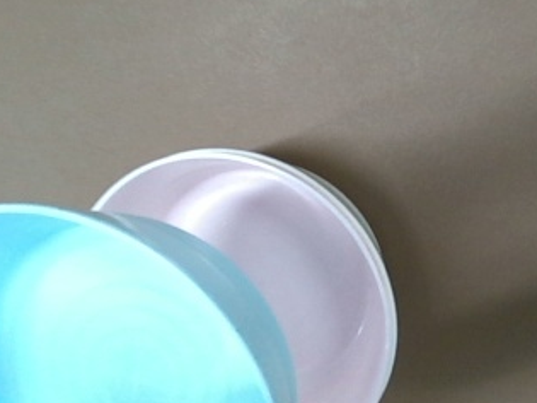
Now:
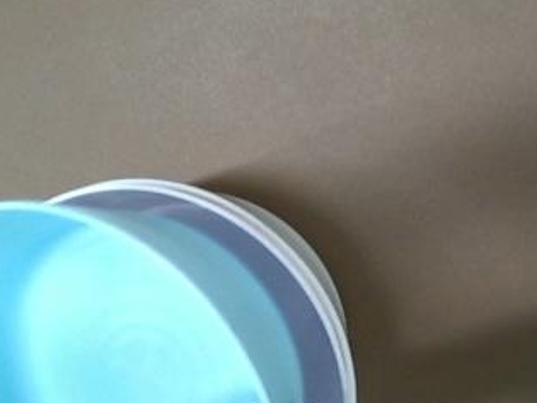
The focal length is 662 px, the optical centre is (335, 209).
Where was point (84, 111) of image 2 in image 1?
[154, 94]
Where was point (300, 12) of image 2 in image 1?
[340, 3]
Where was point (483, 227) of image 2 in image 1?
[502, 184]
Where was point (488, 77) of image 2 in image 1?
[503, 54]
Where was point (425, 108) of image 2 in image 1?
[449, 82]
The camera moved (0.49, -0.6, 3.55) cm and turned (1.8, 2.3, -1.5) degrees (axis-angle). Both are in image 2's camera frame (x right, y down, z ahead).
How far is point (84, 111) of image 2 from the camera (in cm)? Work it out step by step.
Match in image 1: (154, 94)
Lens distortion: small
Without the rotation = (154, 94) rotated by (-1.8, -2.3, 1.5) degrees = (129, 109)
Disparity in x = 129 - 84 = 45 px
Pixels from centre = 129 - 335 = -206 px
Depth = (focal length * move right - pixels from centre * move ahead) / disparity = (662 * 0.49 - (-206) * 3.55) / 45 = (324.38 - (-731.3)) / 45 = 1055.68 / 45 = 23.5 cm
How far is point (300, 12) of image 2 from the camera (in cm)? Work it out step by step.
Match in image 1: (340, 3)
Lens distortion: small
Without the rotation = (340, 3) rotated by (-1.8, -2.3, 1.5) degrees = (319, 25)
Disparity in x = 319 - 300 = 19 px
Pixels from centre = 319 - 335 = -16 px
Depth = (focal length * move right - pixels from centre * move ahead) / disparity = (662 * 0.49 - (-16) * 3.55) / 19 = (324.38 - (-56.8)) / 19 = 381.18 / 19 = 20.1 cm
